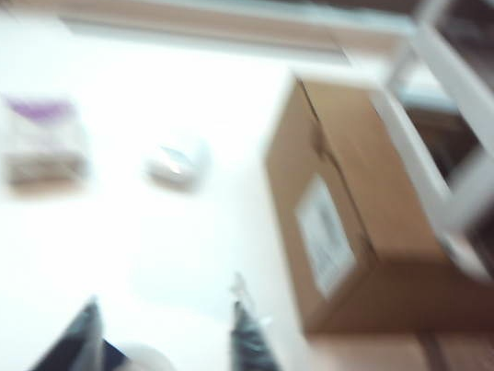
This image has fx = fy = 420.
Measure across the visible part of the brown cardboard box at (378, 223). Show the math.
Actual size ≈ 16.8 cm
Edge pixels: (346, 86), (403, 329)
Size in the image = √((403 - 346)² + (329 - 86)²) = 250 px
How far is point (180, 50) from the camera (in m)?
0.512
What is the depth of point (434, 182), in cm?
21.9
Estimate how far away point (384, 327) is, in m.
0.258
